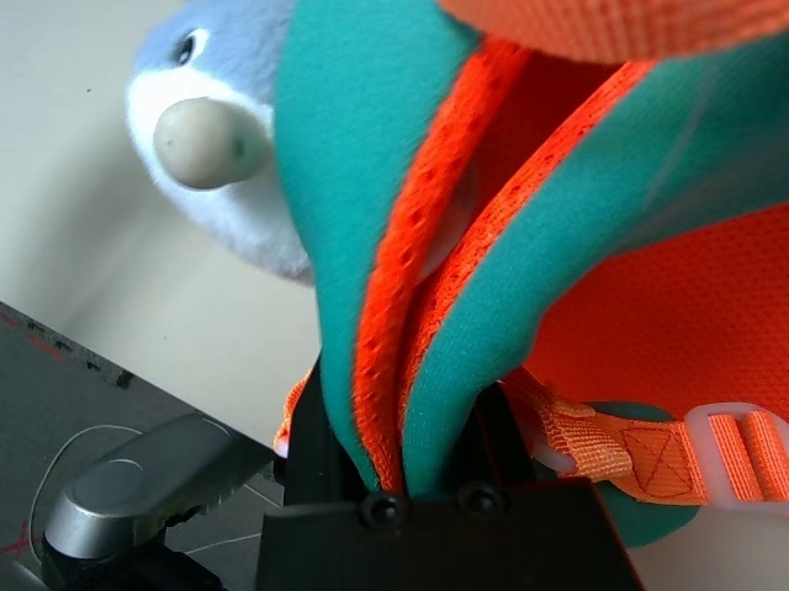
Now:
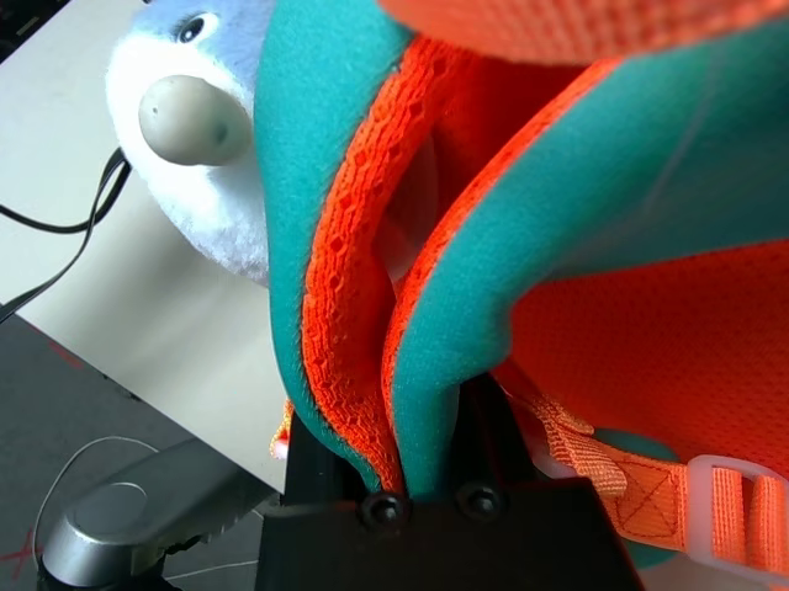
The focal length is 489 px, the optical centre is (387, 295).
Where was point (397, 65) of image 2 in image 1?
moved
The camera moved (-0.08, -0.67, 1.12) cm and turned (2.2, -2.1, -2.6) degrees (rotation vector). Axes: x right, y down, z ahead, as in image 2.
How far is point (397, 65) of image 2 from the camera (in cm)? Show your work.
Same point in image 1: it moved, so can't triangulate
Depth by eye ~ 4.9 cm
